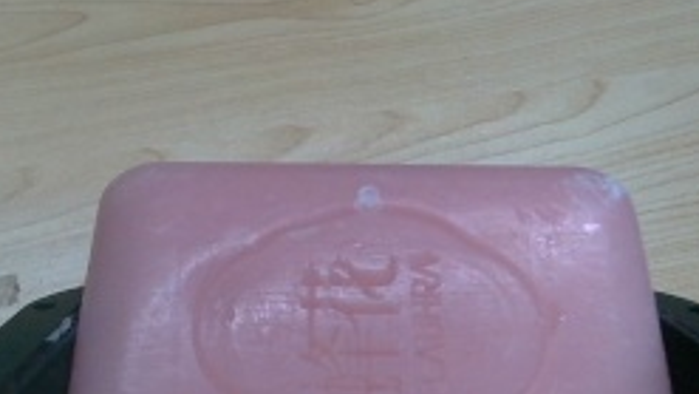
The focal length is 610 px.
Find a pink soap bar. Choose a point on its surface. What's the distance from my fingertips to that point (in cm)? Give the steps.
Where the fingertips would meet: at (353, 319), depth ≈ 11.2 cm
Pink soap bar: at (369, 378), depth ≈ 7.4 cm
Forward = object depth - fingertip depth = 7.4 - 11.2 = -3.8 cm
Right of the fingertips ≈ -0.2 cm
Down from the fingertips ≈ 0.5 cm
Total distance = √(forward² + right² + down²) = √((-3.8)² + (-0.2)² + 0.5²) = 3.8 cm
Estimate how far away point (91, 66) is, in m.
0.215
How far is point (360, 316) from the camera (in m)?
0.076
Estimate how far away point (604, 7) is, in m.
0.249
